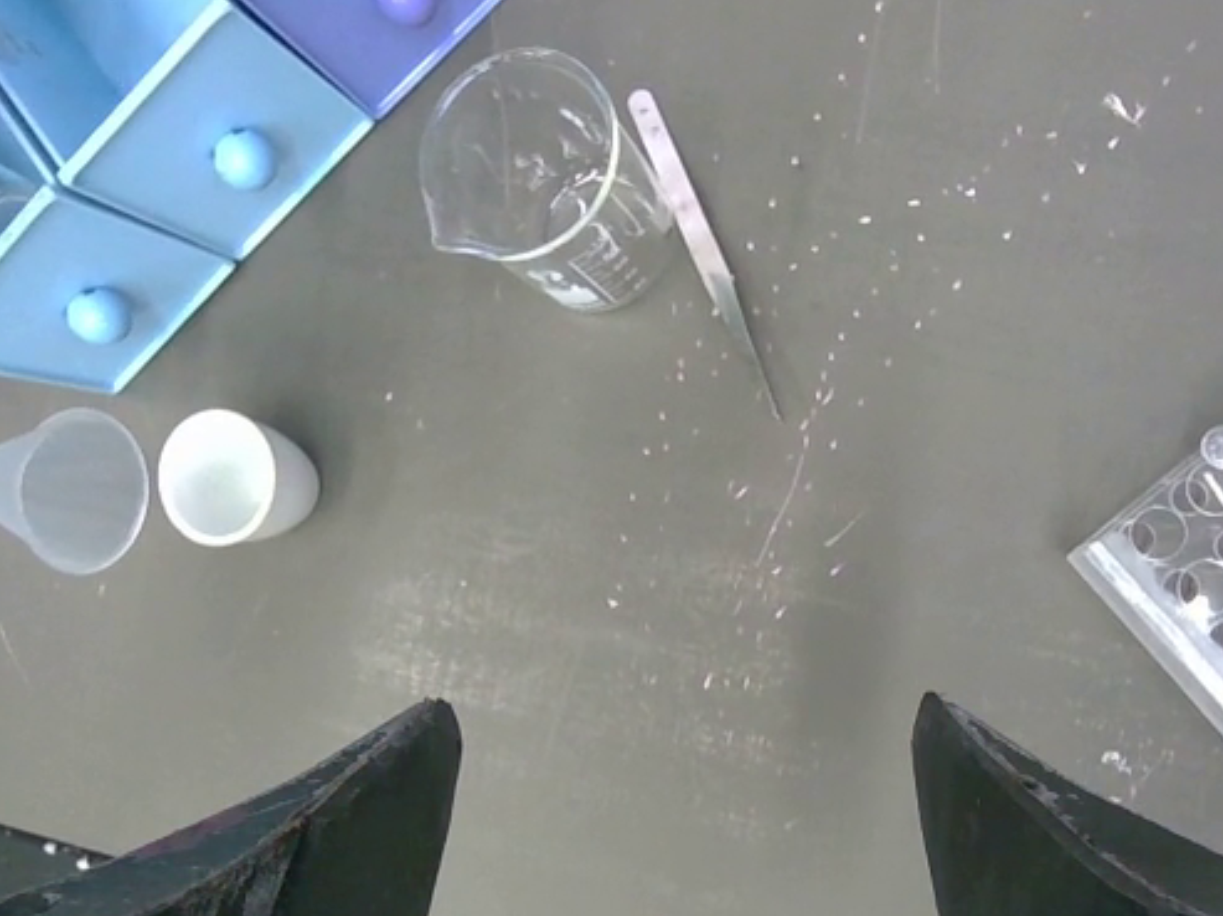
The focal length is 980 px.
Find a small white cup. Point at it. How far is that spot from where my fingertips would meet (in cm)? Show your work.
Where the fingertips would meet: pixel (685, 721), depth ≈ 14.9 cm
Small white cup: pixel (239, 482), depth ≈ 32.2 cm
Ahead = object depth - fingertip depth = 32.2 - 14.9 = 17.3 cm
Right of the fingertips ≈ -15.3 cm
Down from the fingertips ≈ -5.6 cm
Straight-line distance = sqrt(ahead^2 + right^2 + down^2) = sqrt(17.3^2 + (-15.3)^2 + (-5.6)^2) = 23.8 cm
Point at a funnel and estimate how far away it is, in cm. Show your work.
Pixel: (60, 487)
Opposite edges: (8, 528), (80, 409)
Apparent span = sqrt((80 - 8)^2 + (528 - 409)^2) = 139 px
True span ≈ 5.6 cm
Distance = focal length * true span / apparent span = 980 * 5.6 / 139 = 39.5 cm
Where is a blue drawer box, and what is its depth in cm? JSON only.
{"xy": [167, 107], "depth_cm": 28.7}
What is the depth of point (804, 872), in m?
0.32
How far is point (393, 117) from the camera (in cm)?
34.7
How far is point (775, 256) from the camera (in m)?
0.32
